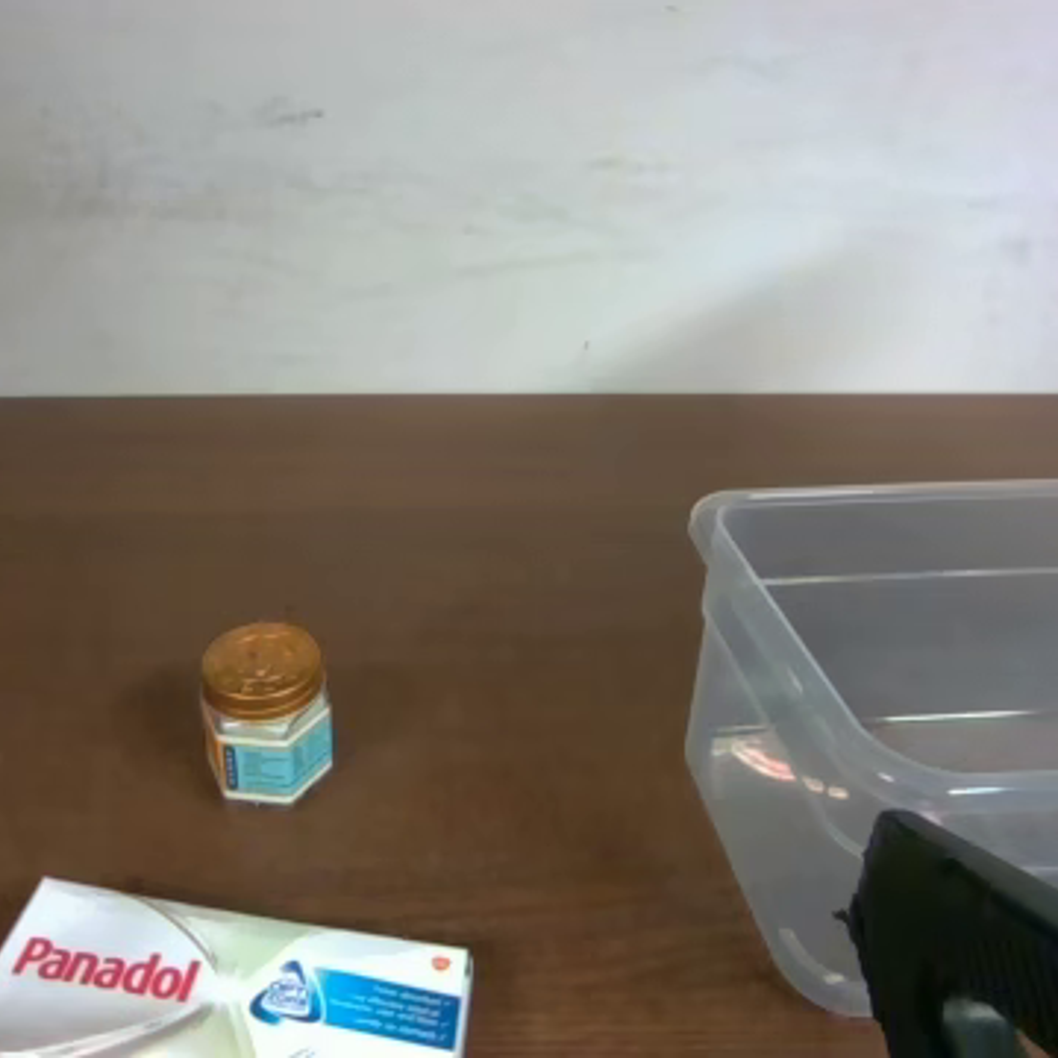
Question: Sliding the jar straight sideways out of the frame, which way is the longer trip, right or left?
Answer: right

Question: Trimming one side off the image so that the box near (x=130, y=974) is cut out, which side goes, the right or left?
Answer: left

